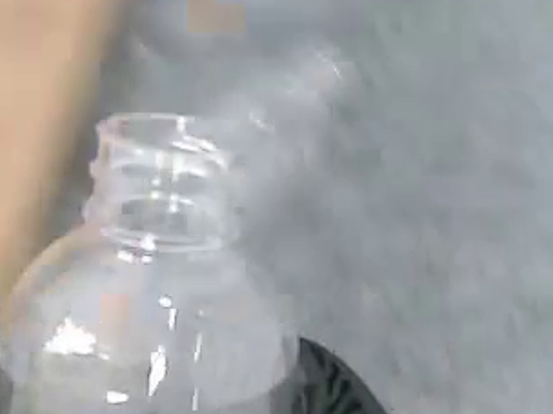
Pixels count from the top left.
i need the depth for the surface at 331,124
275 millimeters.
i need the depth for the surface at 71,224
250 millimeters.
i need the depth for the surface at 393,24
283 millimeters.
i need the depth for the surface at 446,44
287 millimeters.
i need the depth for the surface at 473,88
289 millimeters.
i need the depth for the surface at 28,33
255 millimeters.
